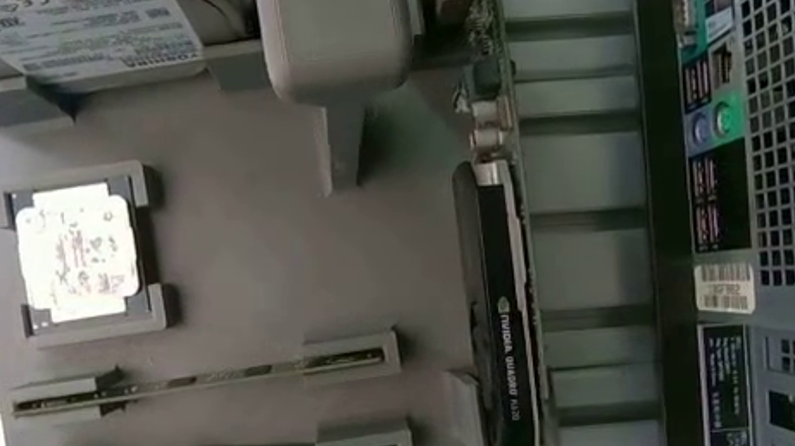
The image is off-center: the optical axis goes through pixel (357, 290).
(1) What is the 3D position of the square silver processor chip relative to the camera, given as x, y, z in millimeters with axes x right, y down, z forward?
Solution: [-105, -19, 253]
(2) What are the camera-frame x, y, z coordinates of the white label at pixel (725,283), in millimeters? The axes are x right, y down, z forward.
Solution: [130, -3, 239]
